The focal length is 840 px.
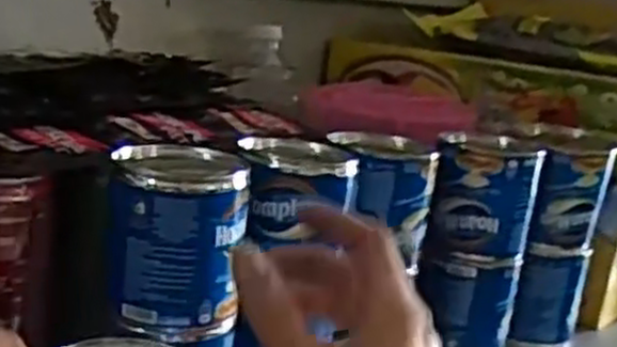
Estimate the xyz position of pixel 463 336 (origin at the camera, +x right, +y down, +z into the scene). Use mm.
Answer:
(108, 117, 615)

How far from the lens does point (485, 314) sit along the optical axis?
62.3 centimetres

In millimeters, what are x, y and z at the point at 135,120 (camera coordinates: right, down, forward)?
(-111, -34, 530)

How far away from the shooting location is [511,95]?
0.761 metres

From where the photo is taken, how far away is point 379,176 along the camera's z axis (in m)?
0.539

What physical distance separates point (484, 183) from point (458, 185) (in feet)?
0.056

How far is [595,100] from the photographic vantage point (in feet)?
2.377

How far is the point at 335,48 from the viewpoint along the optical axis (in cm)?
86.8

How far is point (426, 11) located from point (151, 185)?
2.012ft

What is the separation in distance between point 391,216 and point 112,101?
0.197 m

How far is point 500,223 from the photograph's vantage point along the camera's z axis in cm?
60.2

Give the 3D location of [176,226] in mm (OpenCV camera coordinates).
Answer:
(-65, 26, 405)

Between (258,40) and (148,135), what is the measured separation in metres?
0.261

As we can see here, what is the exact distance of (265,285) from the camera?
1.070 ft

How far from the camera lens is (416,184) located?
1.812ft

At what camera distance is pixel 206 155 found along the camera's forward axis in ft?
1.480
